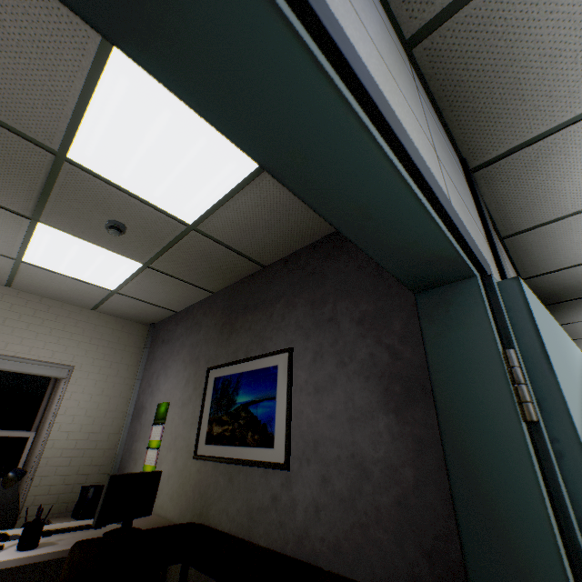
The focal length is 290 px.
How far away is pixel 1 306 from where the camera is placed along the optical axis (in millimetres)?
3783

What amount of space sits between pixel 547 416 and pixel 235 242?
8.34 feet

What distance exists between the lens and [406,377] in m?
1.74

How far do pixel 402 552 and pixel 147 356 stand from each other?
14.1 feet

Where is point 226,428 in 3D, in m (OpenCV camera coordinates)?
(-0.59, 1.28, 2.69)

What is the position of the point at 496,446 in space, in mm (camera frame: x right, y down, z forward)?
(528, 399, 750)

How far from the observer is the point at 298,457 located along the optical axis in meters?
2.06

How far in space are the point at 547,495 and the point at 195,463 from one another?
2921mm

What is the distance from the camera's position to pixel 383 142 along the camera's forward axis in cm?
55

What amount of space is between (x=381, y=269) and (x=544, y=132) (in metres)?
1.25

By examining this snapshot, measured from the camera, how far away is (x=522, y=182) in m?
2.10

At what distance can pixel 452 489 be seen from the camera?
0.78 metres

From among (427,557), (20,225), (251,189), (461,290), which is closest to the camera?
(461,290)

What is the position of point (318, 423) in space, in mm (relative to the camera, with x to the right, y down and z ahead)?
(195, 932, 2049)

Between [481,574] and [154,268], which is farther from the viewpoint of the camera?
[154,268]

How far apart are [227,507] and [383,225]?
2.63 metres

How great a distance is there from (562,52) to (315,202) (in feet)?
5.73

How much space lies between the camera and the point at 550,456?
0.70 m

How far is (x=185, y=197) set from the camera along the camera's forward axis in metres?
2.34

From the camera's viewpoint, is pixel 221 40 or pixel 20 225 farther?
pixel 20 225

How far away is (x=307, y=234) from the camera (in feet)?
8.86

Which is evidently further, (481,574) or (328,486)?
(328,486)

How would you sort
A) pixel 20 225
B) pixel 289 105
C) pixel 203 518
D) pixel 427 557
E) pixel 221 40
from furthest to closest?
1. pixel 20 225
2. pixel 203 518
3. pixel 427 557
4. pixel 289 105
5. pixel 221 40
